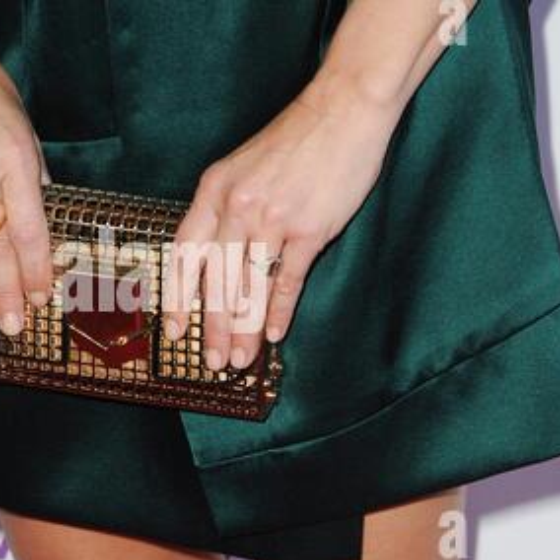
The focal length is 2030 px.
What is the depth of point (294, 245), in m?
1.125
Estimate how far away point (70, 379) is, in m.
1.203
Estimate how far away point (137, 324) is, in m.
1.173
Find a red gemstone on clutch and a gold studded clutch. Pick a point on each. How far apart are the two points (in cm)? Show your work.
Red gemstone on clutch: pixel (107, 318), depth ~ 117.5 cm
Gold studded clutch: pixel (119, 316), depth ~ 117.3 cm
Offset in the image plane ~ 0.7 cm
Depth offset = 117.5 - 117.3 = 0.2 cm
Total distance = sqrt(offset in the image plane**2 + depth offset**2) = sqrt(0.7**2 + 0.2**2) = 0.7 cm
